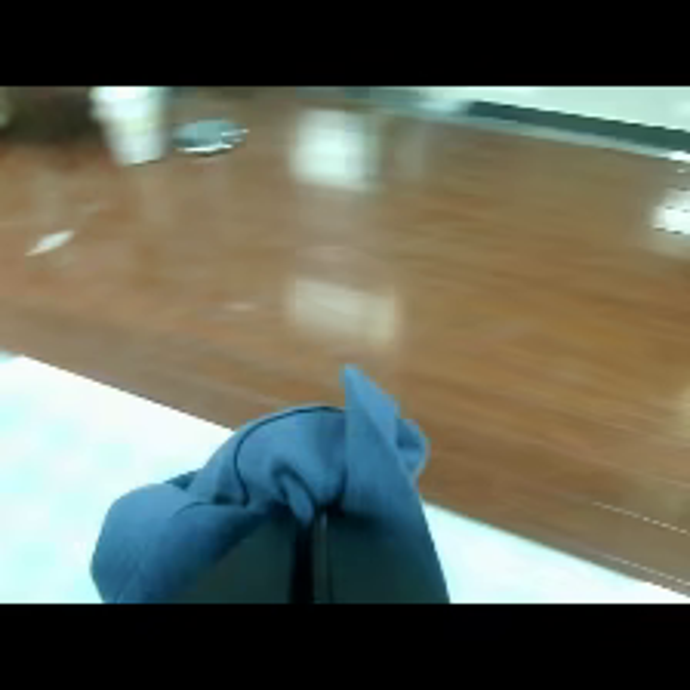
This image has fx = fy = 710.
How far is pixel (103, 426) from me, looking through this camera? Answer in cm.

85.7

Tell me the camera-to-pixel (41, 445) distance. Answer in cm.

84.6

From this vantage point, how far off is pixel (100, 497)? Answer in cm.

79.2

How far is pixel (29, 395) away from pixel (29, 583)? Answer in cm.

26.3

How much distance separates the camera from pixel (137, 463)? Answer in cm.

81.7

